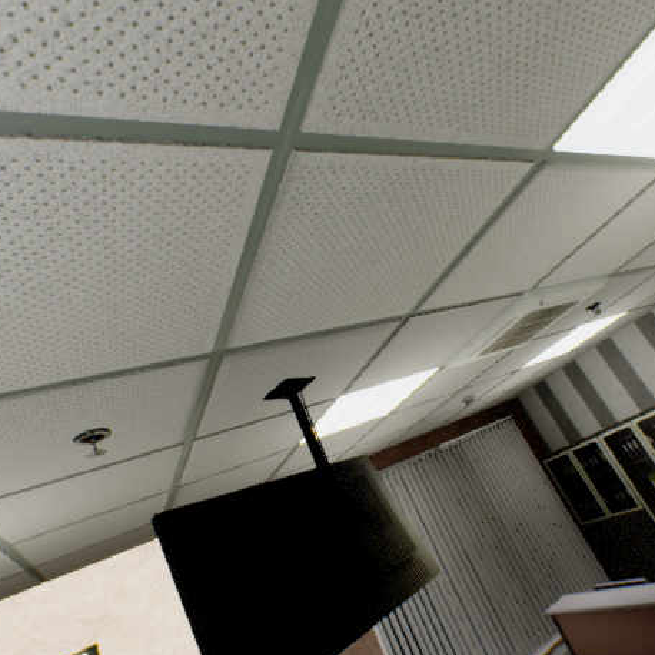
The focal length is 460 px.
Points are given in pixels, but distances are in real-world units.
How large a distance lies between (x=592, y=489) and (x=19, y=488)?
6832 mm

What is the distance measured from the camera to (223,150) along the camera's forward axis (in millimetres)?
1039

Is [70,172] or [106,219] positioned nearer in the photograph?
[70,172]

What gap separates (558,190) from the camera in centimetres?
184

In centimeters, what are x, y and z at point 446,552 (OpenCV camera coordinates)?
(157, 295, 581)

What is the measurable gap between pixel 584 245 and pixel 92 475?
9.71 ft

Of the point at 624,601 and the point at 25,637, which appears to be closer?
the point at 624,601

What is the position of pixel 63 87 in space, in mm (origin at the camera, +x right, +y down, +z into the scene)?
(-438, -399, 809)

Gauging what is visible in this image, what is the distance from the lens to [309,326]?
1983 mm

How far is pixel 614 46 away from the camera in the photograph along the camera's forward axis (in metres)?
1.24

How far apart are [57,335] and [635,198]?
102 inches

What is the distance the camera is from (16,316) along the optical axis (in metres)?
1.23

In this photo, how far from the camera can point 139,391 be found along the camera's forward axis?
1857 millimetres

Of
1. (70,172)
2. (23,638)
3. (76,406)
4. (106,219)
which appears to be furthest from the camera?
(23,638)

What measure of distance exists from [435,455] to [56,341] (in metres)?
6.03

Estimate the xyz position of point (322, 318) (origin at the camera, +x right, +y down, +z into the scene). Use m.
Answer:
(-0.02, -0.04, 1.96)

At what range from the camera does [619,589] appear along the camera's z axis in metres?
3.44

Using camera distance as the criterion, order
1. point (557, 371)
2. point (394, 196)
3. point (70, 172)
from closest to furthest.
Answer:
point (70, 172), point (394, 196), point (557, 371)

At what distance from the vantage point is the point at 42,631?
4.25 metres

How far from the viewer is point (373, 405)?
12.4ft

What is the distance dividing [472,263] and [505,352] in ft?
7.68

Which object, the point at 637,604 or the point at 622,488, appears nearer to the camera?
the point at 637,604

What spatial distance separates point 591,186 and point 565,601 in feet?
11.9
